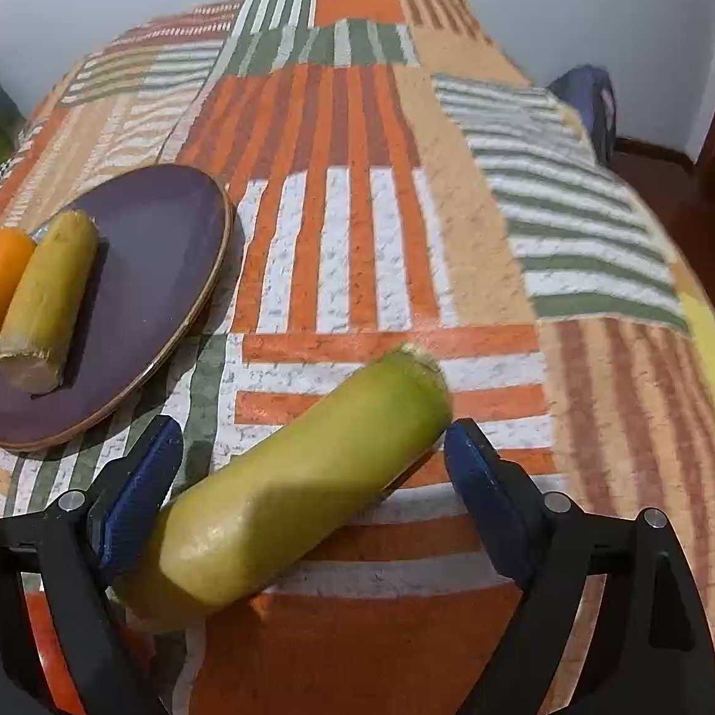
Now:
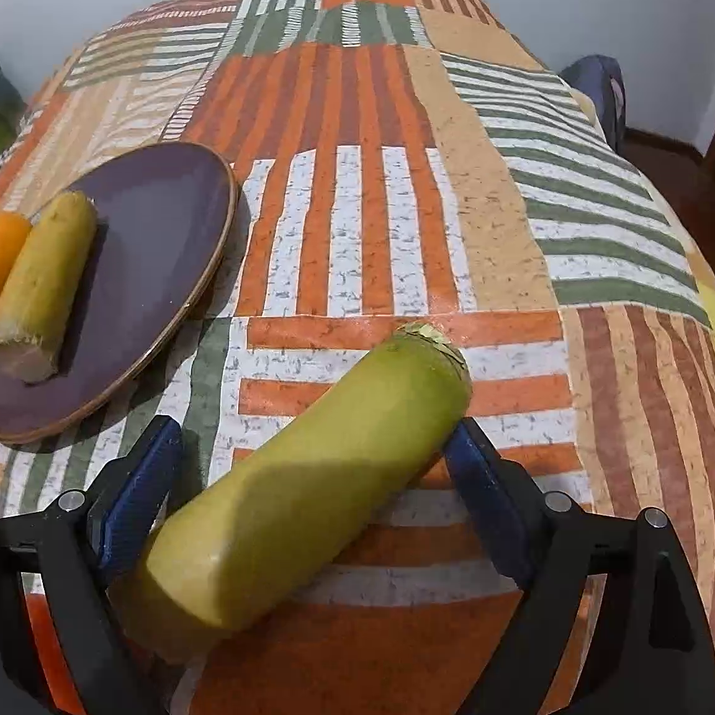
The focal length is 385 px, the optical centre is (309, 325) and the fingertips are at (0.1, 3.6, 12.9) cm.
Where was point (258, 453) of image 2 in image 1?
[252, 457]
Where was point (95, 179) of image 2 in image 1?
[94, 198]
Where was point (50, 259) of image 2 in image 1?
[55, 278]
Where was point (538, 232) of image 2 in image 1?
[518, 249]
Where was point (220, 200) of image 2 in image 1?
[216, 223]
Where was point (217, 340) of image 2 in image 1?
[214, 355]
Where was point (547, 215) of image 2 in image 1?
[527, 232]
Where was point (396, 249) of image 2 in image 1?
[381, 268]
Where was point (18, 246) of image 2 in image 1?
[23, 263]
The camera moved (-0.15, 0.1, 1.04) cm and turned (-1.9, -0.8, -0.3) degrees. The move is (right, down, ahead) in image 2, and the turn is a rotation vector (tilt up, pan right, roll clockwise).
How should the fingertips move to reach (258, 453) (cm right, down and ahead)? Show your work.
Same point in image 1: (252, 457)
Lens distortion: too large to triangulate
Depth ≈ 9.0 cm
Right of the camera = (x − centre x) × depth / focal length = (258 − 309) × 9.0 / 385 = -1.2 cm
Down from the camera = (y − centre y) × depth / focal length = (453 − 325) × 9.0 / 385 = 3.0 cm
Offset = (right, down, depth) − fingertips = (-1.2, 3.0, 9.0) − (0.1, 3.6, 12.9) = (-1.3, -0.6, -3.9) cm
Would closing now pinch that exact spot? maybe
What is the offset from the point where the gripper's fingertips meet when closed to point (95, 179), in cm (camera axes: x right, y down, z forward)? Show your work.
Same point in image 1: (94, 198)
Lens distortion: too large to triangulate
Depth ≈ 21.9 cm
Right of the camera ≈ -14.6 cm
Down from the camera ≈ -10.0 cm
Offset = (right, down, depth) − fingertips = (-14.6, -10.0, 21.9) − (0.1, 3.6, 12.9) = (-14.7, -13.6, 9.0) cm
Would closing now pinch that exact spot? no
